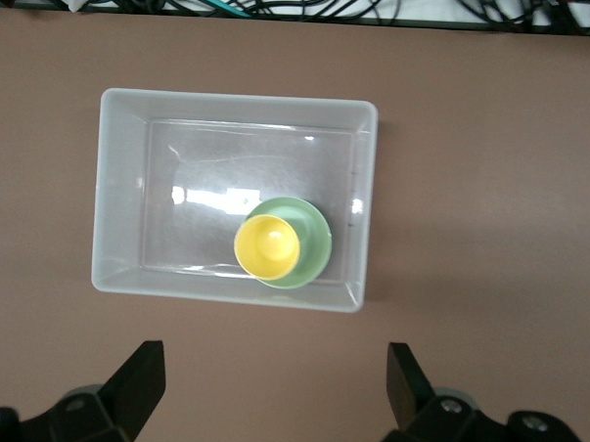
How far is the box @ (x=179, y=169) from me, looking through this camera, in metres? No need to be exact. That's 0.54 metres.
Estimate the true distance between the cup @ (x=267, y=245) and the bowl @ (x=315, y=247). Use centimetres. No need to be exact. Roughly 7 centimetres in a straight line.
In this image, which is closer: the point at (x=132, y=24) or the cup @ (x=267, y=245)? The cup @ (x=267, y=245), it seems.
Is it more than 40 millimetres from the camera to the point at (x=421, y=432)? Yes
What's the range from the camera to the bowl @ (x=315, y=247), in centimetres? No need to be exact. The bowl @ (x=315, y=247) sits about 48 centimetres away.
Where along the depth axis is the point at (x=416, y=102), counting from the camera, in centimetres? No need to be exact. That's 52 centimetres.
